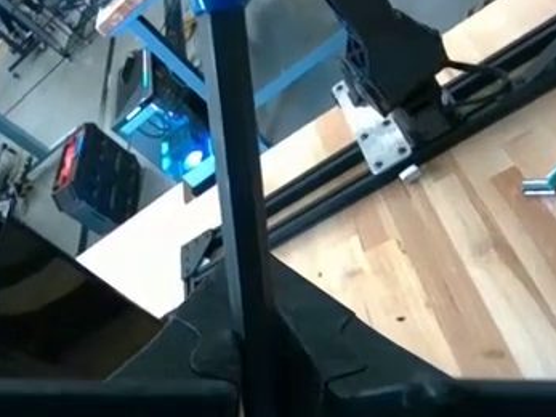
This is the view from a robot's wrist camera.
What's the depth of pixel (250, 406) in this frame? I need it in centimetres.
7.9
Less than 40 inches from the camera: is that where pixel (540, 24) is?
yep
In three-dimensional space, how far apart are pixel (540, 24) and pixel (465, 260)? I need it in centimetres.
27.2
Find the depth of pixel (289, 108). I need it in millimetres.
2148
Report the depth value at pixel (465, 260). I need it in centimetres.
52.5
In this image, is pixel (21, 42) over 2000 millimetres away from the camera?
yep
